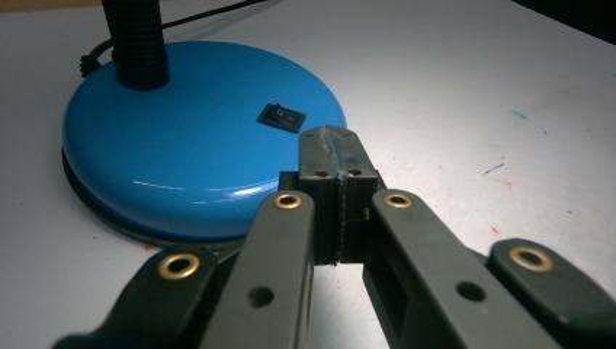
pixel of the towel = Not in this picture
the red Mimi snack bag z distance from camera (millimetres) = Not in this picture
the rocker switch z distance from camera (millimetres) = 159
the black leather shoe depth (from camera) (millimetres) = Not in view
